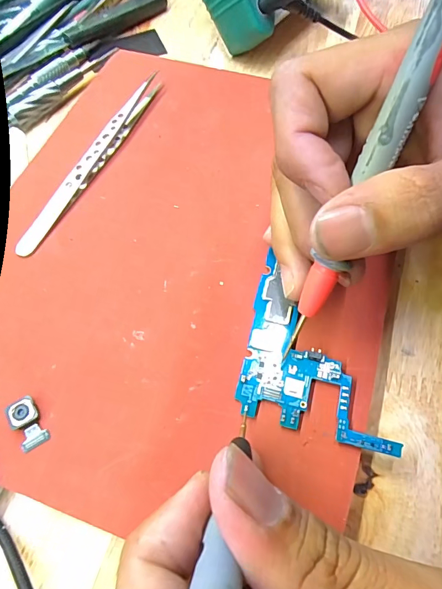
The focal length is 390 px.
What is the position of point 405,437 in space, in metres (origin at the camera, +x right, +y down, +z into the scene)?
(0.071, 0.055, 0.149)

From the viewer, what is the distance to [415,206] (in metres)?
0.11

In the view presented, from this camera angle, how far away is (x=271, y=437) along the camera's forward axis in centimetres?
14.3

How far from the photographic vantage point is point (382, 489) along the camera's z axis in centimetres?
14.1

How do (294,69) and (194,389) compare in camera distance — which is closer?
(294,69)

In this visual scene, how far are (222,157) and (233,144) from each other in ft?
0.04

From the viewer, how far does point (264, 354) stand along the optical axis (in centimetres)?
15.6

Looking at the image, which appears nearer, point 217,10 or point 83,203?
point 83,203

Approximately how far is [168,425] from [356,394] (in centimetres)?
7.3

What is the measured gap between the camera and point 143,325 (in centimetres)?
16.5

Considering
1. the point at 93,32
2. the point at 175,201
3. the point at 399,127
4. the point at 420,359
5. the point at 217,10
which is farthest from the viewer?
the point at 93,32

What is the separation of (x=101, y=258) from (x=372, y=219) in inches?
4.79

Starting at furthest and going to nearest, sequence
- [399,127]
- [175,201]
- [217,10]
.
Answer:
[217,10] > [175,201] > [399,127]

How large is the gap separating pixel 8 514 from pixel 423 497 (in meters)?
0.15

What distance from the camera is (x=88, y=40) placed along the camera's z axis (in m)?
0.26

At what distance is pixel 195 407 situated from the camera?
0.488 feet

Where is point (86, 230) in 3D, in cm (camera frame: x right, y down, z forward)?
(-6.5, -3.1, 18.9)

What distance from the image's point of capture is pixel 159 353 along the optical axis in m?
0.16

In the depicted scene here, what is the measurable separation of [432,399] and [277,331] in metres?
0.07

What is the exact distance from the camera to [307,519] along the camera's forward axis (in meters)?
0.09

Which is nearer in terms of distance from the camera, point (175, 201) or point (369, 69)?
point (369, 69)

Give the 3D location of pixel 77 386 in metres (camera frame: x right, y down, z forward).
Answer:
(-0.057, 0.036, 0.154)

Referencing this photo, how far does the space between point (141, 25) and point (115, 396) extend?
267 mm
